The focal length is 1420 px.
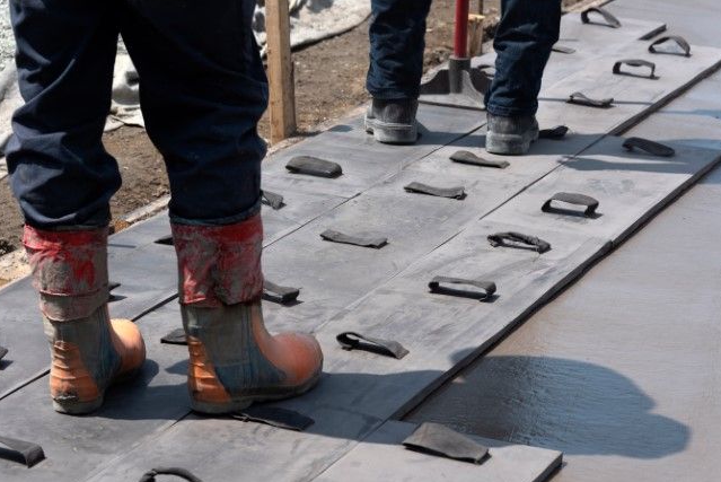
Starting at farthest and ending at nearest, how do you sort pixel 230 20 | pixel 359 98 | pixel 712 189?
1. pixel 359 98
2. pixel 712 189
3. pixel 230 20

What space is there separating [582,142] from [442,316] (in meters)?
1.76

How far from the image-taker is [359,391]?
3388 mm

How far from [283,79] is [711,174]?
1.70m

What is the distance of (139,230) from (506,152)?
147 cm

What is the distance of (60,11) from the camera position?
2.98 meters

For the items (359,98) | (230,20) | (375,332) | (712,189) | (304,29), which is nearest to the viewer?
(230,20)

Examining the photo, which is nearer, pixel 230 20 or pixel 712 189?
pixel 230 20

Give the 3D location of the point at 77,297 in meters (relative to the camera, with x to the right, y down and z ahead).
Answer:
(-0.63, 0.13, 3.14)

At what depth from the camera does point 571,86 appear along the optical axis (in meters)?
6.23

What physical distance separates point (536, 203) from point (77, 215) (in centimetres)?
203

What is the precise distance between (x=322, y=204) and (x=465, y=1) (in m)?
1.52

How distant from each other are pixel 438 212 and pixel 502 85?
745mm

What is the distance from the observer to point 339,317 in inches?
150

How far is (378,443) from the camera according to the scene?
3.14 meters

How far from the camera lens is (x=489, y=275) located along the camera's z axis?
411 cm

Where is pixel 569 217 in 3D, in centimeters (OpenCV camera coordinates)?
(68, -8, 459)

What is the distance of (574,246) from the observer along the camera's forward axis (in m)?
4.33

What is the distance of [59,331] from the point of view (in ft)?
10.4

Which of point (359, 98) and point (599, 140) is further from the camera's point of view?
point (359, 98)

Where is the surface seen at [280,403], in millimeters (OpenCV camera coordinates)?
(-188, 380, 3311)

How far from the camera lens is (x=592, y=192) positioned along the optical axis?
4.82 metres

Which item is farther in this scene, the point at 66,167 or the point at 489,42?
the point at 489,42
